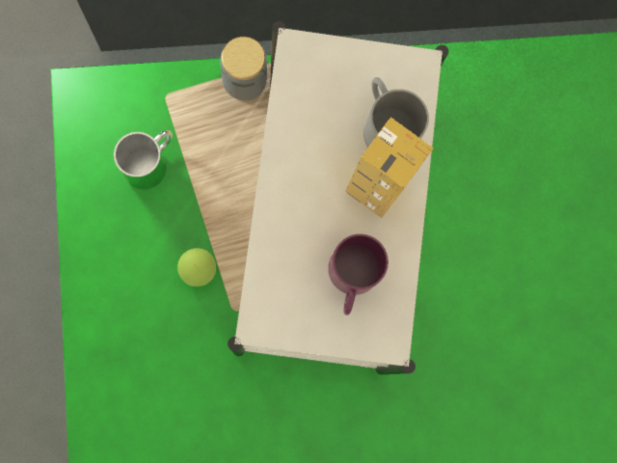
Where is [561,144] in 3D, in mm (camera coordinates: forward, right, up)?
(1754, 499, 172)

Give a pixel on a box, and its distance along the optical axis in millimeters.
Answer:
(387, 167), 1183 millimeters

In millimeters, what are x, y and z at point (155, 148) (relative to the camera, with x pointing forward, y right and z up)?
(1661, -286, 156)

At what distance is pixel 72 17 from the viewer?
248.6 centimetres

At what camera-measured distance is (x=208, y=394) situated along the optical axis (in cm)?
163.6

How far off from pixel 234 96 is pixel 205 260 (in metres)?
0.331

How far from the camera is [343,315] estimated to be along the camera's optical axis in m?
1.367

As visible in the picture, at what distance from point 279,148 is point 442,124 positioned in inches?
18.40

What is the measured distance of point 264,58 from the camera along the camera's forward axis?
1.613 metres

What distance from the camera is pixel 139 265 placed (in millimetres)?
1668

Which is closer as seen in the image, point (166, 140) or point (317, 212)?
point (317, 212)

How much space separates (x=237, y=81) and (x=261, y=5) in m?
0.711

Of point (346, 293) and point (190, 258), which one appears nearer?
point (346, 293)

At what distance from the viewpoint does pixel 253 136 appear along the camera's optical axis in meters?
1.719

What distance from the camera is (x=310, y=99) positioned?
4.662 feet

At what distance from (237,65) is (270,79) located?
0.091 m

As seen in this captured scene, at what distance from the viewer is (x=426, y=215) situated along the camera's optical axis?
5.627 ft

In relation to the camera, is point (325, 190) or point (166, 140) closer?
point (325, 190)
